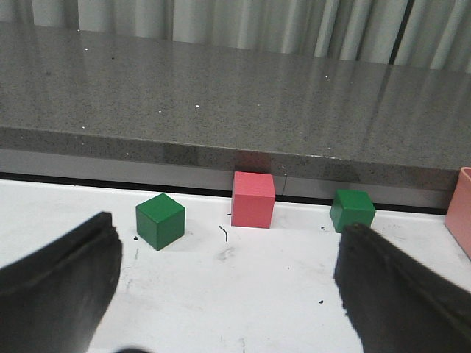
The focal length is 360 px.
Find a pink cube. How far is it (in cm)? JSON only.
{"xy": [254, 187], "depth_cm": 52.7}
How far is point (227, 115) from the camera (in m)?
0.660
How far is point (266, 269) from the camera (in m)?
0.476
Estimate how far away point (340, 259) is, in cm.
11.0
